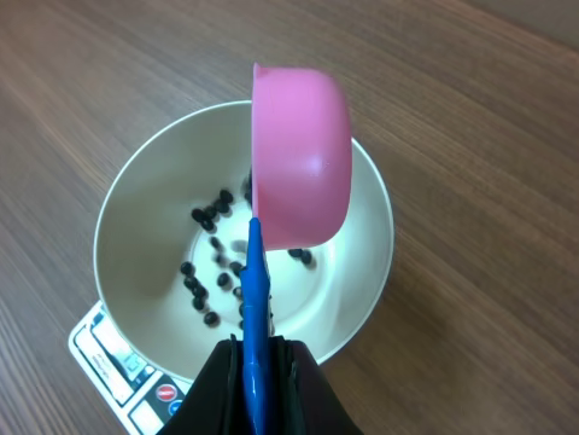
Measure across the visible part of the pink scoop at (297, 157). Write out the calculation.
Actual span ≈ 3.3 cm
Edge pixels: (252, 157), (351, 157)
Apparent span = 351 - 252 = 99 px
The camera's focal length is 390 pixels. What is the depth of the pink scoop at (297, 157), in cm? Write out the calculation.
Distance = focal length · actual span / apparent span = 390 · 3.3 / 99 = 13.0 cm
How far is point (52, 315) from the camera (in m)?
0.324
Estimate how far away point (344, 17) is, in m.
0.398
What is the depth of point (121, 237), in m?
0.242
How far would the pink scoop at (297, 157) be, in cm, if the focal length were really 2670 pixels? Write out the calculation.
Distance = focal length · actual span / apparent span = 2670 · 3.3 / 99 = 89.0 cm
